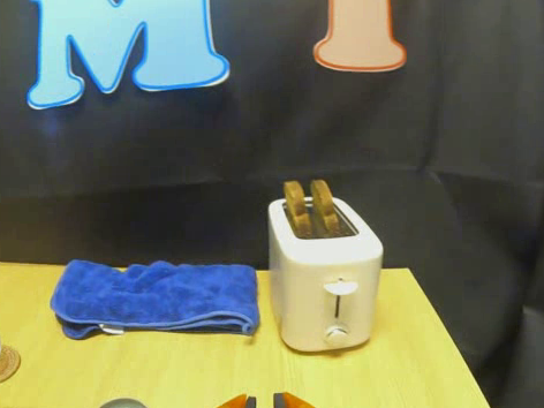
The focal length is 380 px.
The spot at x=256, y=374 and the round coaster @ x=6, y=362 sit about 14 inches from each other.
Looking through the camera, the round coaster @ x=6, y=362 is about 15 inches away.
Between the spot at x=397, y=264 and the spot at x=346, y=57, the object deeper in the scene is the spot at x=397, y=264.
In camera coordinates, the spot at x=529, y=276 has a depth of 20 inches.
